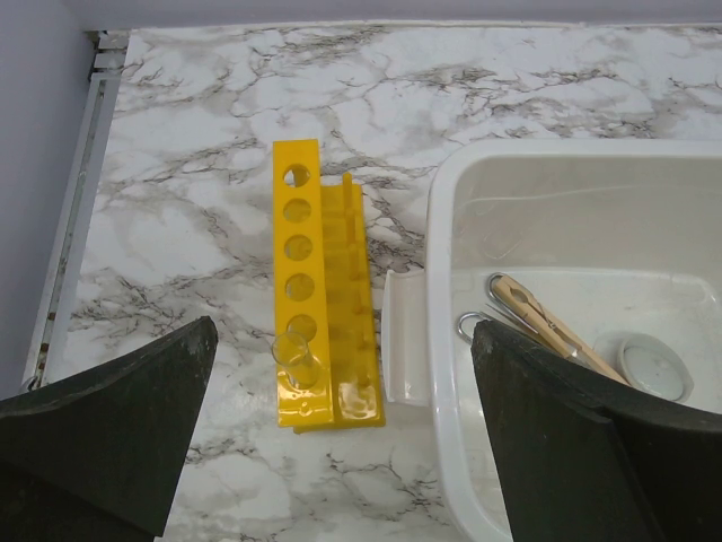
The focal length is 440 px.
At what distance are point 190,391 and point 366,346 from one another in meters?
0.27

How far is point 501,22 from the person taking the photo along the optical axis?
540mm

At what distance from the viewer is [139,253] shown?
435 millimetres

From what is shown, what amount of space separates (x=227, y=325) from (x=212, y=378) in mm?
49

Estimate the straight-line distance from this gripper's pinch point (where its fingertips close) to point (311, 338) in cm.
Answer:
17.5

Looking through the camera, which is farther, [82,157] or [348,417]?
[82,157]

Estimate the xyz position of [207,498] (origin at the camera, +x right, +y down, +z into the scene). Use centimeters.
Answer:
(-13.0, 18.4, 36.4)

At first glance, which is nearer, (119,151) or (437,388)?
(437,388)

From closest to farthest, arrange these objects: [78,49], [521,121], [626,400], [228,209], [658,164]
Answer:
[626,400] → [658,164] → [228,209] → [521,121] → [78,49]

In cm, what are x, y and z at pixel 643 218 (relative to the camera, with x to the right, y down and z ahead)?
(21.5, -4.4, 33.6)

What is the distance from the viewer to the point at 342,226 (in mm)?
425

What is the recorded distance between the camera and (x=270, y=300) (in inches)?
16.54

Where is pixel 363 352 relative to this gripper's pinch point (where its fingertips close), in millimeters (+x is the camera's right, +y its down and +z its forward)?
(6, 49, 241)

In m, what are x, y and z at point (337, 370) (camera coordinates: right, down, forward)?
(-0.023, 0.082, 0.384)

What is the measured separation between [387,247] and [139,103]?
0.33 meters

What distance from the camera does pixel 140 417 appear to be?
101 millimetres

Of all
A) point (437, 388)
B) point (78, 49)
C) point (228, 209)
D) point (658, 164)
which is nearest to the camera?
point (437, 388)

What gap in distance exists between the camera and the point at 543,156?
0.27 meters

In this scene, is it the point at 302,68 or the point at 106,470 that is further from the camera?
the point at 302,68

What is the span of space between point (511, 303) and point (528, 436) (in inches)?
12.57

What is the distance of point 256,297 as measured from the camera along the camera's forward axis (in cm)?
42.1

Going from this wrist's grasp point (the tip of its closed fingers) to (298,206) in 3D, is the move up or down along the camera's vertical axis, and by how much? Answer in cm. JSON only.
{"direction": "up", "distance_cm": 7.5}

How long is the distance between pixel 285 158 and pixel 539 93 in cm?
32.1

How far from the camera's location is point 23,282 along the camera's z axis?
0.43 meters

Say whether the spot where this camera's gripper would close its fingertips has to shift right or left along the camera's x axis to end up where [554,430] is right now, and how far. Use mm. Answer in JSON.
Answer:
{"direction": "right", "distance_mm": 44}

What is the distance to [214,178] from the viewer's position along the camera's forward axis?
0.46 metres

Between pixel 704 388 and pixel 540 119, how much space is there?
314mm
